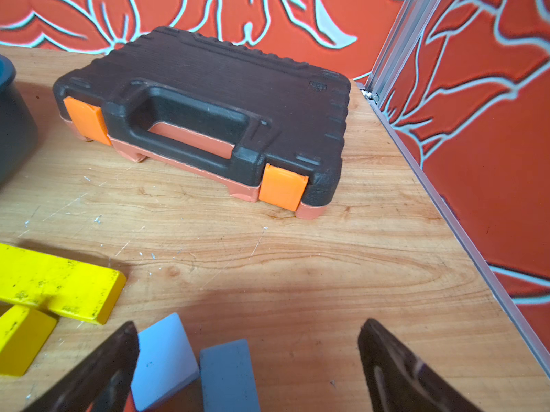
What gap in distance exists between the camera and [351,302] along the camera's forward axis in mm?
184

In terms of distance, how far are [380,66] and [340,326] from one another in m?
0.451

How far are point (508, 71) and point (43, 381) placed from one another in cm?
48.1

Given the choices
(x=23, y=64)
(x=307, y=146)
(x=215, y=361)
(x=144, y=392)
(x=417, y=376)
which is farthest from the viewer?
(x=23, y=64)

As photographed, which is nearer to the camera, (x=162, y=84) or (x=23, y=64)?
(x=162, y=84)

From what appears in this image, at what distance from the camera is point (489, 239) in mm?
297

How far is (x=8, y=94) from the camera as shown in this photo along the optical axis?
0.521ft

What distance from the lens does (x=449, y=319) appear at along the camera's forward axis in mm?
193

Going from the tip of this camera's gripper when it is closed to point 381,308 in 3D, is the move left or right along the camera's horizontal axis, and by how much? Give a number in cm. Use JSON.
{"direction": "right", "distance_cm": 8.8}

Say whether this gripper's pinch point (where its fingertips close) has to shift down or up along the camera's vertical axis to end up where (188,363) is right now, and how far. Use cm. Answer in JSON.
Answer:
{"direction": "down", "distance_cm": 2.5}

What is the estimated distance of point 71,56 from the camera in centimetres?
32.6

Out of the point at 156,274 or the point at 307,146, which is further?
the point at 307,146

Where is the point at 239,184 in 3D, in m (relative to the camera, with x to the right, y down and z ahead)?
(-0.032, -0.017, 0.195)

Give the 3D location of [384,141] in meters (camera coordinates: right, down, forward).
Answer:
(0.145, -0.082, 0.328)

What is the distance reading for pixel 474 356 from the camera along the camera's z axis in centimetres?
18.0

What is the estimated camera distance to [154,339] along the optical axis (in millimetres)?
116

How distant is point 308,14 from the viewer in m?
0.383

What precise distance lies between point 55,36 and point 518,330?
680 mm

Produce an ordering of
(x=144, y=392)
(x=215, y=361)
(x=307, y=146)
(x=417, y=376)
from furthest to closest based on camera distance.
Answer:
(x=307, y=146)
(x=215, y=361)
(x=144, y=392)
(x=417, y=376)

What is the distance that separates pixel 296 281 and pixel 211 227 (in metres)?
0.082

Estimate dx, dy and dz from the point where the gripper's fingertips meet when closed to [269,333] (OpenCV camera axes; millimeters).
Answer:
(5, 31, 63)

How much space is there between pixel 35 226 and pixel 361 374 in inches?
10.22

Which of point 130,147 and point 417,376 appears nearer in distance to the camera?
point 417,376

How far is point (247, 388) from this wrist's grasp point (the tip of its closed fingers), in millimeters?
53

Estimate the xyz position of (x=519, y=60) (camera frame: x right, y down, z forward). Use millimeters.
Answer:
(260, -145, 274)

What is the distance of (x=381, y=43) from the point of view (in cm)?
43.3

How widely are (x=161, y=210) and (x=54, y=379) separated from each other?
0.392 feet
